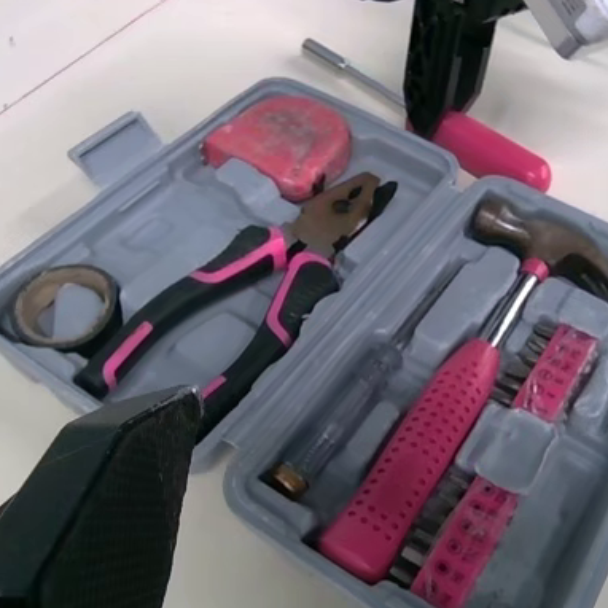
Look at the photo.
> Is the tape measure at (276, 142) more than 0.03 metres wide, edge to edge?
yep
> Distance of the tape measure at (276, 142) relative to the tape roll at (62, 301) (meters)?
0.121 metres
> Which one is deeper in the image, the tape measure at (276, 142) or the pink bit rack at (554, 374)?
the tape measure
